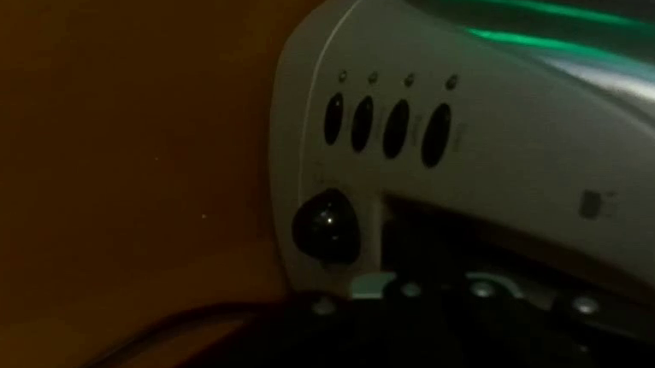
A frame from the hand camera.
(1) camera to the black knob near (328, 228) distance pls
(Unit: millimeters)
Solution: 202
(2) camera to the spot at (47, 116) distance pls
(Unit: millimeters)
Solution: 215
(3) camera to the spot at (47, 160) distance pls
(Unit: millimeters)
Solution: 219
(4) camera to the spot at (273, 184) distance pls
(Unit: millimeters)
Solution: 247
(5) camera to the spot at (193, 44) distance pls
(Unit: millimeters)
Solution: 237
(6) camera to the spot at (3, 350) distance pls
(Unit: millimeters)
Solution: 226
